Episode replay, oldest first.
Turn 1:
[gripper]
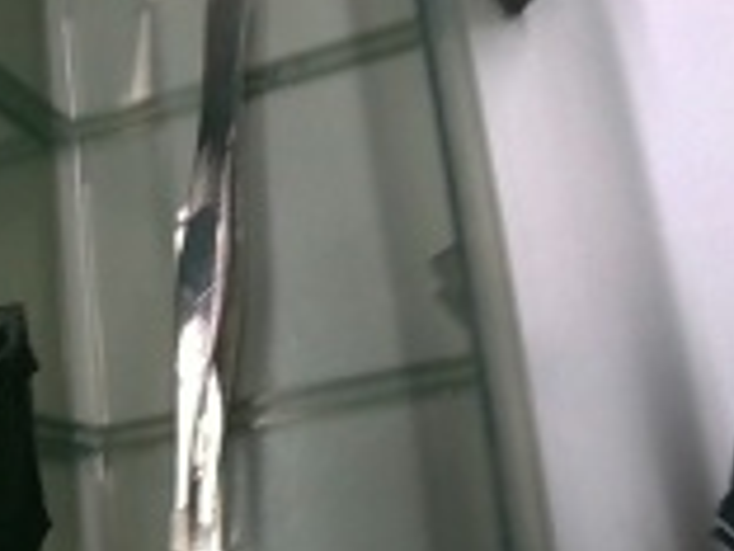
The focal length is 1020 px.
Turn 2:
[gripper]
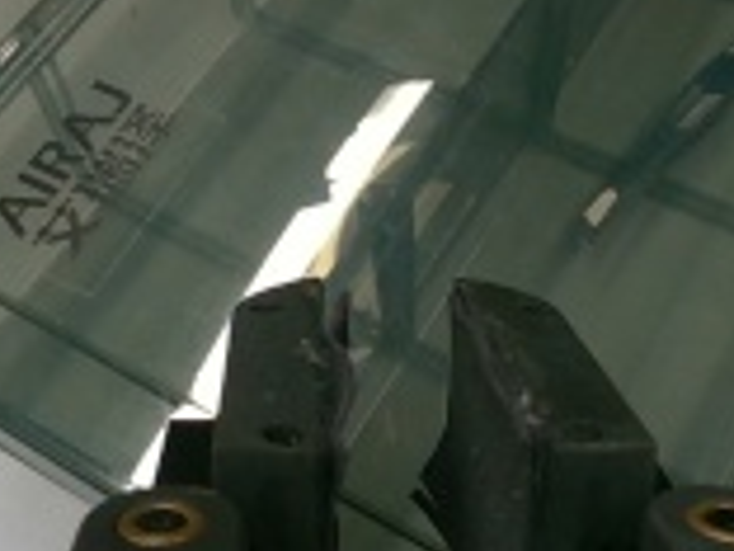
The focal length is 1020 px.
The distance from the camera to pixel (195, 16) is 19.2 centimeters.
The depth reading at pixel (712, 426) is 15.8 centimeters.
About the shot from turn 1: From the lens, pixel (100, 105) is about 15.9 centimeters away.
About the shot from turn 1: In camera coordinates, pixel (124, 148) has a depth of 15.6 centimeters.
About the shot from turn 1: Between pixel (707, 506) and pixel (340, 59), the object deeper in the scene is pixel (340, 59).
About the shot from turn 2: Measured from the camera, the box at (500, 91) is 19.1 centimeters away.
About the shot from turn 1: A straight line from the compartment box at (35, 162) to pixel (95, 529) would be 5.4 centimeters long.
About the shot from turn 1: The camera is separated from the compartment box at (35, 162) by 15.0 centimeters.
